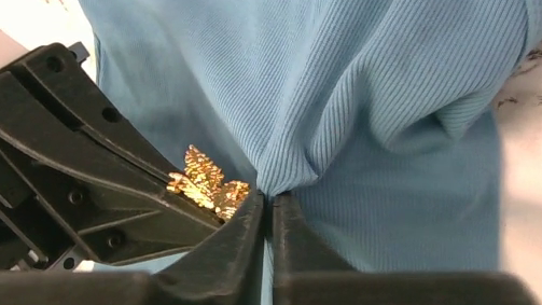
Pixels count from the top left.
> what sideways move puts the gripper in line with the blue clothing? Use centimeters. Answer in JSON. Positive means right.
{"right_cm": 1.8}
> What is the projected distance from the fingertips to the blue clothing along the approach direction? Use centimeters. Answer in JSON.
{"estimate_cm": 3.4}
